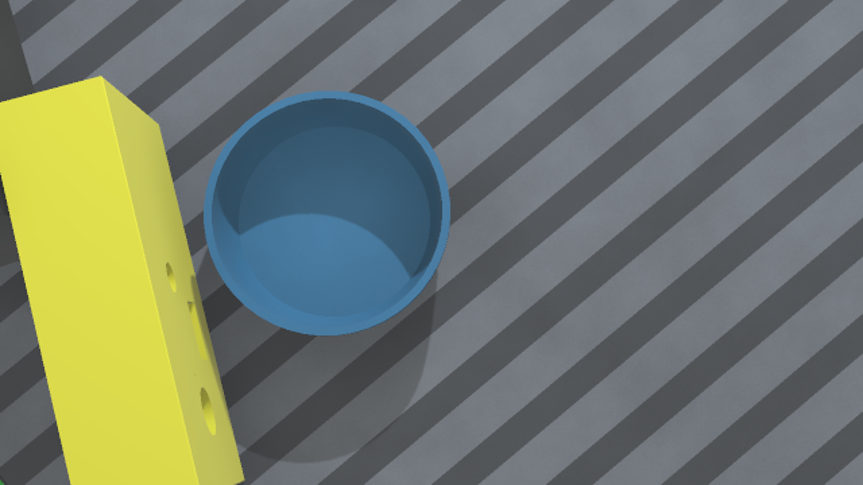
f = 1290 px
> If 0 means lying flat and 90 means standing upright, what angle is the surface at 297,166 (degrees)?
0
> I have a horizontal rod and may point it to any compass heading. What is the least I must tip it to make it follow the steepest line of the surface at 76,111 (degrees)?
0
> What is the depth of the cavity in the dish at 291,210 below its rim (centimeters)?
3.1
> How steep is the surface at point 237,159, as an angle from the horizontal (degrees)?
81
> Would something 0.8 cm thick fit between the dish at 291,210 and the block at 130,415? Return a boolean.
true
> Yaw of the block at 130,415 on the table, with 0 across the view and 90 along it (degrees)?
75
